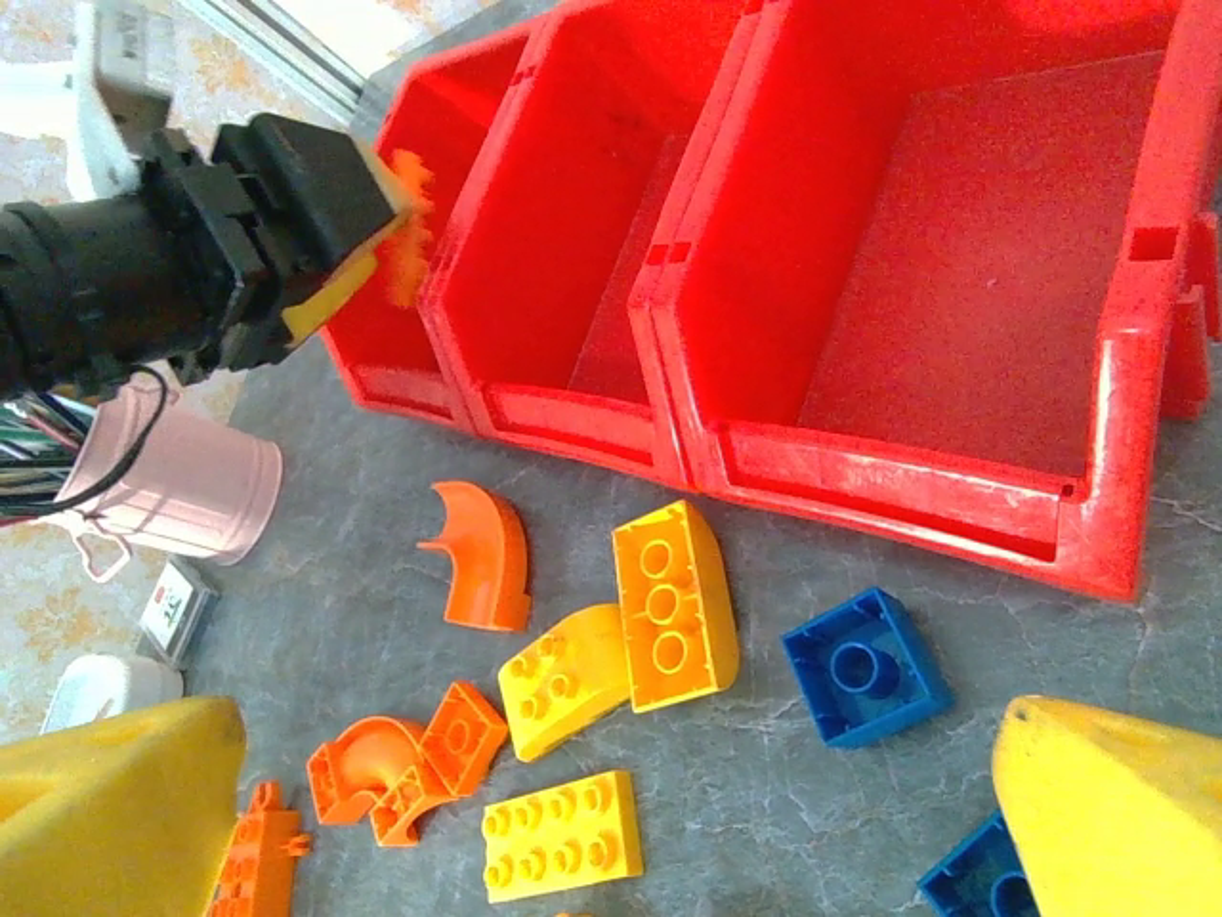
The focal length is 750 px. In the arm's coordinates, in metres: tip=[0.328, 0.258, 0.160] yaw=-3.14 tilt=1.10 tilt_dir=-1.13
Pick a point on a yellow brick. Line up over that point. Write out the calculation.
Yellow brick: at (569, 835)
Spot straight below the gripper: (974, 791)
Offset right in the picture: about -0.130 m
Offset up in the picture: about -0.009 m
Picture right, in the arm's axes = (cos(yaw), sin(yaw)) = (cos(-3.14), sin(-3.14)) = (-1.000, -0.002)
Picture up, in the arm's axes = (-sin(yaw), cos(yaw)) = (0.002, -1.000)
Move = offset right * picture right + offset up * picture up = -0.130 * (-1.000, -0.002) + (-0.009) * (0.002, -1.000) = (0.130, 0.009) m
New position = tip + move = (0.328, 0.258) + (0.130, 0.009) = (0.458, 0.267) m
Length of the move = sqrt(0.130^2 + 0.009^2) = 0.130 m
Lined up to begin with (within 0.02 m)? 0.130 >= 0.02, so no
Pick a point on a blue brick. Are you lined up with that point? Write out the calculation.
Blue brick: at (867, 673)
Spot straight below the gripper: (974, 791)
Offset right in the picture: about -0.017 m
Offset up in the picture: about 0.030 m
Picture right, in the arm's axes = (cos(yaw), sin(yaw)) = (cos(-3.14), sin(-3.14)) = (-1.000, -0.002)
Picture up, in the arm's axes = (-sin(yaw), cos(yaw)) = (0.002, -1.000)
Move = offset right * picture right + offset up * picture up = -0.017 * (-1.000, -0.002) + 0.030 * (0.002, -1.000) = (0.017, -0.030) m
New position = tip + move = (0.328, 0.258) + (0.017, -0.030) = (0.345, 0.228) m
Length of the move = sqrt(0.017^2 + (-0.030)^2) = 0.034 m
Lined up (within 0.02 m)? 0.034 >= 0.02, so no
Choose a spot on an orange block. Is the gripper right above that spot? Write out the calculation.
Orange block: at (464, 736)
Spot straight below the gripper: (974, 791)
Offset right in the picture: about -0.191 m
Offset up in the picture: about 0.027 m
Picture right, in the arm's axes = (cos(yaw), sin(yaw)) = (cos(-3.14), sin(-3.14)) = (-1.000, -0.002)
Picture up, in the arm's axes = (-sin(yaw), cos(yaw)) = (0.002, -1.000)
Move = offset right * picture right + offset up * picture up = -0.191 * (-1.000, -0.002) + 0.027 * (0.002, -1.000) = (0.191, -0.027) m
New position = tip + move = (0.328, 0.258) + (0.191, -0.027) = (0.519, 0.231) m
Length of the move = sqrt(0.191^2 + (-0.027)^2) = 0.193 m
Lined up (within 0.02 m)? 0.193 >= 0.02, so no
